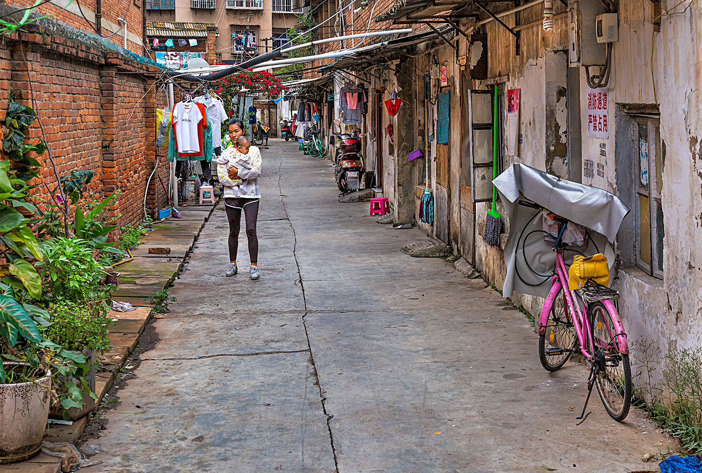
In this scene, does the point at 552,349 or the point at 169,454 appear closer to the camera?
the point at 169,454

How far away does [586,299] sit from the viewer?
4.74 meters

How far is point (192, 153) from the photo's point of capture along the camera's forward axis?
14.2 m

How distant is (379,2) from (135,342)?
40.4 ft

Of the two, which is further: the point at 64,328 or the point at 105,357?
the point at 105,357

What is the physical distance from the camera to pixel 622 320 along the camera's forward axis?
16.9 feet

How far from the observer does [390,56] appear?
44.5 feet

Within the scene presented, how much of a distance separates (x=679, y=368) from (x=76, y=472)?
358 cm

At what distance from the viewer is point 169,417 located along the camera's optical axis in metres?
4.83

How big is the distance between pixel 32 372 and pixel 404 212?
395 inches

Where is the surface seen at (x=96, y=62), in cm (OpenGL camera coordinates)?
(-353, 241, -977)

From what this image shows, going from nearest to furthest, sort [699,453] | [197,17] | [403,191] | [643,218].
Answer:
[699,453], [643,218], [403,191], [197,17]

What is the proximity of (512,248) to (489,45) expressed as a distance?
146 inches

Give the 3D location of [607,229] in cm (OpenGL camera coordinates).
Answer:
(179, 5, -491)

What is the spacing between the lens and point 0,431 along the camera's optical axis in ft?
12.4

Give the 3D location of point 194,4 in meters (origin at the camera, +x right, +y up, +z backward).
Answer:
(-11.27, 16.77, -50.72)

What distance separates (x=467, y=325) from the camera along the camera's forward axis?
23.0 feet

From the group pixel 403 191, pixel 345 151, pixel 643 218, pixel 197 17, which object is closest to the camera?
pixel 643 218

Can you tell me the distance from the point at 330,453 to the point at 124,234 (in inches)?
307

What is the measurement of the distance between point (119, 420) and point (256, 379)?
114 cm

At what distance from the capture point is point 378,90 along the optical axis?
53.9 ft

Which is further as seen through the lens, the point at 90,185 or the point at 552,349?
the point at 90,185

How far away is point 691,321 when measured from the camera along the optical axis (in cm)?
413
